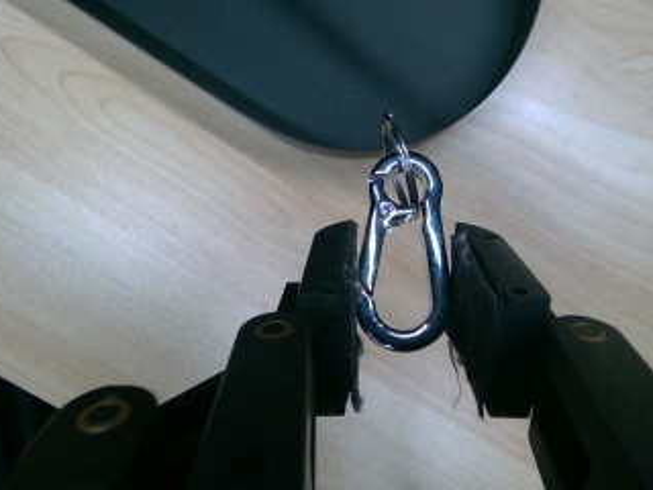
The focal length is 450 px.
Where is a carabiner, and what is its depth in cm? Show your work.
Pixel: (392, 213)
Edge pixels: (398, 350), (411, 154)
Size in the image = √((411 − 398)² + (350 − 154)²) = 196 px
True size ≈ 4.0 cm
Depth = focal length × true size / size in the image = 450 × 4.0 / 196 = 9.2 cm
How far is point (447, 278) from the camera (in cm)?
9.1
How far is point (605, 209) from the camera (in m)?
0.216
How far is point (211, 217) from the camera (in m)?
0.209
